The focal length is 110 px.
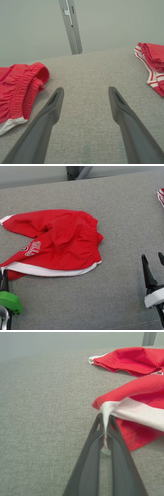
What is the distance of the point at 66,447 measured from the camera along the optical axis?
0.399ft

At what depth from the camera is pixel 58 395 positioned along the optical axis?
0.567 ft

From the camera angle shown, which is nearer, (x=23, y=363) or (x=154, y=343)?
(x=23, y=363)

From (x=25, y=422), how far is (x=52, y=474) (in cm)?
7.6

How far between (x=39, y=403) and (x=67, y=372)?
0.082 m

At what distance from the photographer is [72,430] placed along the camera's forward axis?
0.435 ft

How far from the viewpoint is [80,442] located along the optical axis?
0.122 meters

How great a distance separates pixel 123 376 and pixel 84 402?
8.3 cm

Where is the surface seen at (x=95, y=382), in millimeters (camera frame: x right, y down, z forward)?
(22, -51, 178)

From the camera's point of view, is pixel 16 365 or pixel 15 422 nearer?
pixel 15 422

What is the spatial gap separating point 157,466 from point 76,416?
101 millimetres

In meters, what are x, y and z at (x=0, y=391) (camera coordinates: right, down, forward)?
(-0.136, -0.038, 0.208)

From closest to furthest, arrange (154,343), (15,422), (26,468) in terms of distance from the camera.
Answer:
(26,468) < (15,422) < (154,343)

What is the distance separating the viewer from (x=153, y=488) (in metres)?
0.085

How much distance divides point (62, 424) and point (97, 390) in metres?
0.071

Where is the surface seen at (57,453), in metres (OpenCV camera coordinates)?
(-0.025, 0.040, 0.120)

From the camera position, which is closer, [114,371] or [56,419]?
[56,419]

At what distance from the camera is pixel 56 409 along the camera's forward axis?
6.19 inches

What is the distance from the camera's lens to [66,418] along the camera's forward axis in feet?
0.473

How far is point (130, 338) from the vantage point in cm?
50.5

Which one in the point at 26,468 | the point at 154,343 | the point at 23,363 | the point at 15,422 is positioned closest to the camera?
the point at 26,468

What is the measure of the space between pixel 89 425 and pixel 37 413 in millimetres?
74

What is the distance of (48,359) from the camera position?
25.7 cm
